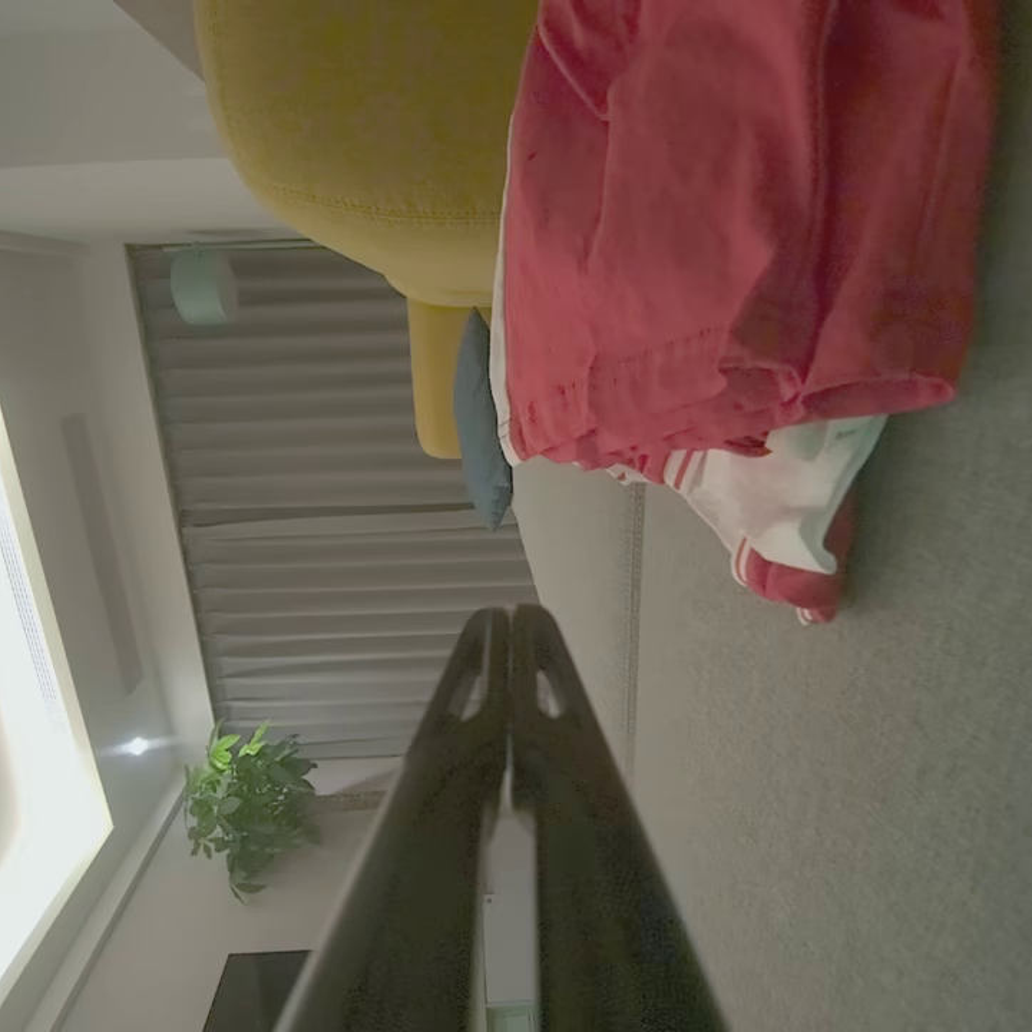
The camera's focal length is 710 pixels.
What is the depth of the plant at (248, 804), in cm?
343.7
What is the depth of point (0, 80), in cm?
156.6
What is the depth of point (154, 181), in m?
1.88
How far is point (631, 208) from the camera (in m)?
0.18
